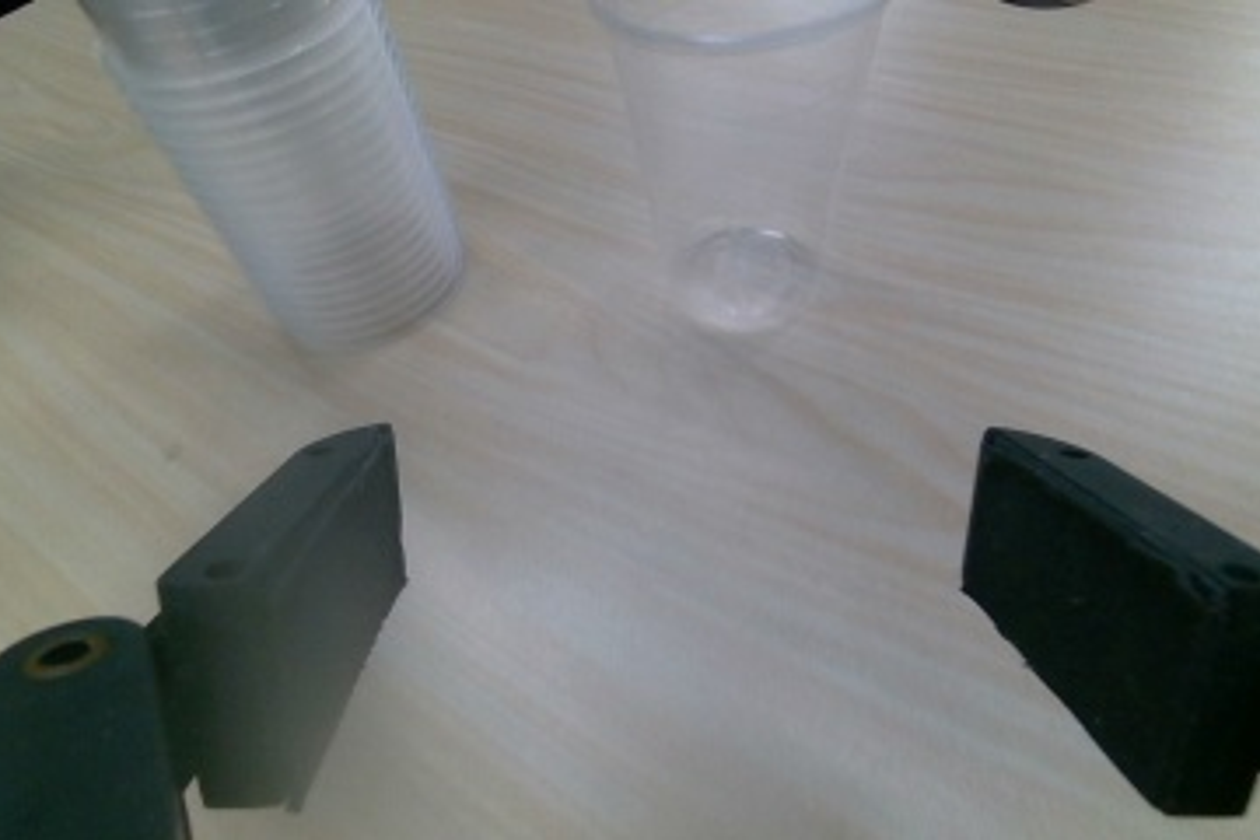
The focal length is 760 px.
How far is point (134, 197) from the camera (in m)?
0.319
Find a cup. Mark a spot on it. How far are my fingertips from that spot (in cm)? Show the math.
Where the fingertips would meet: pixel (674, 478), depth ≈ 11.2 cm
Cup: pixel (264, 85), depth ≈ 18.3 cm
Ahead = object depth - fingertip depth = 18.3 - 11.2 = 7.1 cm
Right of the fingertips ≈ -9.3 cm
Down from the fingertips ≈ -9.0 cm
Total distance = √(ahead² + right² + down²) = √(7.1² + (-9.3)² + (-9.0)²) = 14.8 cm
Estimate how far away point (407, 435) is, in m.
0.219
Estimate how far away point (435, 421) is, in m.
0.221
